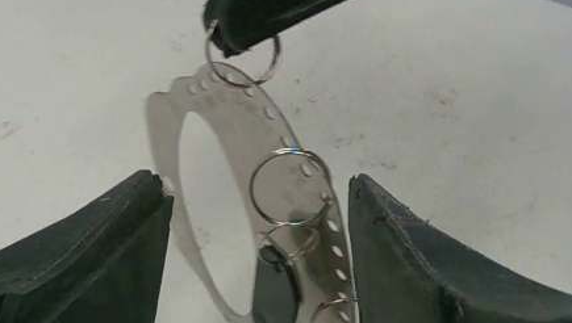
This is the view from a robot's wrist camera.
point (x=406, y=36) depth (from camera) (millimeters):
584
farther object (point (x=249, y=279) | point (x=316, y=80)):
point (x=316, y=80)
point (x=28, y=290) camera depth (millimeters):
71
